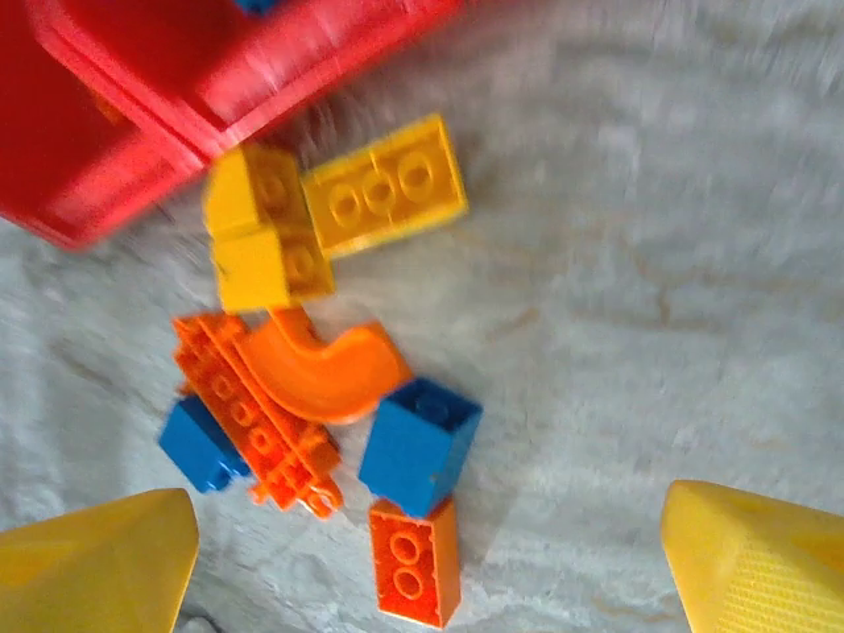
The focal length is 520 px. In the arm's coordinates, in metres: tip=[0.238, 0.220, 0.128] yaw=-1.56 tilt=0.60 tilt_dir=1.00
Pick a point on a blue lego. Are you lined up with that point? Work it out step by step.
Blue lego: pixel (420, 445)
Going straight down, the gripper lands at: (577, 376)
Offset right in the image ≈ -0.048 m
Offset up in the image ≈ -0.023 m
Image right, in the arm's axes = (cos(yaw), sin(yaw)) = (cos(-1.56), sin(-1.56)) = (0.011, -1.000)
Image up, in the arm's axes = (-sin(yaw), cos(yaw)) = (1.000, 0.011)
Move = offset right × image right + offset up × image up = -0.048 × (0.011, -1.000) + (-0.023) × (1.000, 0.011) = (-0.024, 0.048) m
New position = tip + move = (0.238, 0.220) + (-0.024, 0.048) = (0.214, 0.268) m
Distance to move = √((-0.024)² + 0.048²) = 0.054 m
Lined up (within 0.02 m)? 0.054 ≥ 0.02, so no
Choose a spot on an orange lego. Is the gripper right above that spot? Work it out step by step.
Orange lego: pixel (416, 561)
Going straight down, the gripper lands at: (577, 376)
Offset right in the image ≈ -0.058 m
Offset up in the image ≈ -0.078 m
Image right, in the arm's axes = (cos(yaw), sin(yaw)) = (cos(-1.56), sin(-1.56)) = (0.011, -1.000)
Image up, in the arm's axes = (-sin(yaw), cos(yaw)) = (1.000, 0.011)
Move = offset right × image right + offset up × image up = -0.058 × (0.011, -1.000) + (-0.078) × (1.000, 0.011) = (-0.079, 0.057) m
New position = tip + move = (0.238, 0.220) + (-0.079, 0.057) = (0.159, 0.277) m
Distance to move = √((-0.079)² + 0.057²) = 0.097 m
Lined up (within 0.02 m)? 0.097 ≥ 0.02, so no
